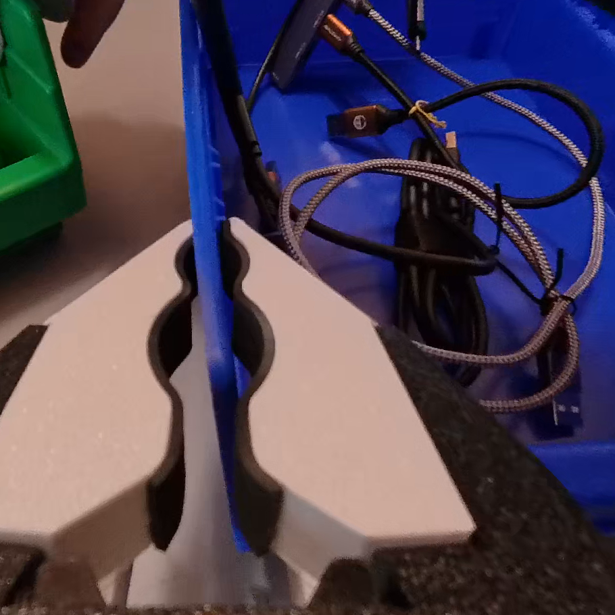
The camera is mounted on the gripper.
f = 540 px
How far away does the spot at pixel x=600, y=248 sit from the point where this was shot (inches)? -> 10.1 in.
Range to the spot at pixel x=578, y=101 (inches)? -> Approximately 10.6 in.
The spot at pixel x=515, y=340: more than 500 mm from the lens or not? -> no
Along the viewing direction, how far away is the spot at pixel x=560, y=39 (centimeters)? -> 30.1 cm, roughly.
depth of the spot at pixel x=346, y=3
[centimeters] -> Somewhere near 28.7 cm.
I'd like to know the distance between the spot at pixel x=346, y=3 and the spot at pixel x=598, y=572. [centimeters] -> It comes to 29.0 cm.
